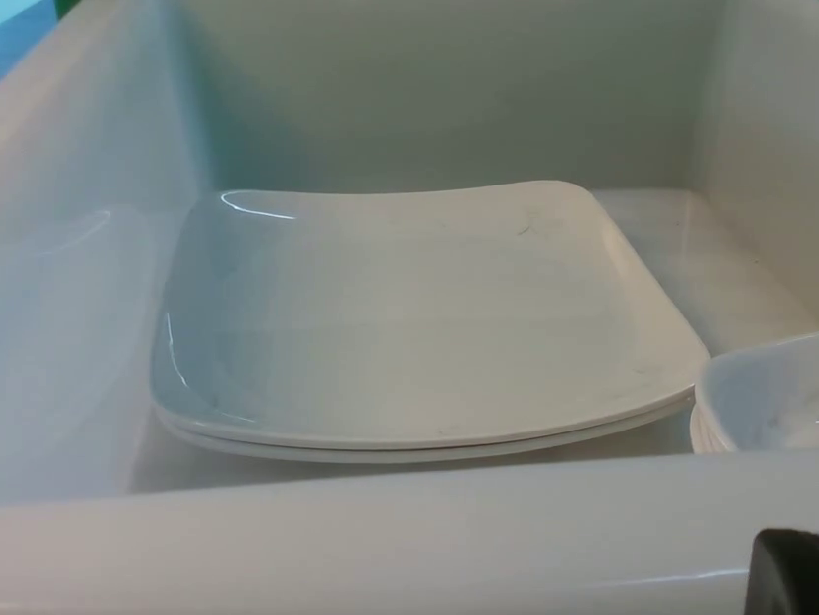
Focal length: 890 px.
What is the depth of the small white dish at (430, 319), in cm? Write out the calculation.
Actual size ≈ 25.1 cm
Edges: (159, 326), (676, 309)
Size in the image = √((676 − 159)² + (326 − 309)²) = 517 px
Distance = focal length × actual size / size in the image = 890 × 25.1 / 517 = 43.2 cm
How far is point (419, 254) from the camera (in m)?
0.517
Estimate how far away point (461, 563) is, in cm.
13.0
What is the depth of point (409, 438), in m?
0.373
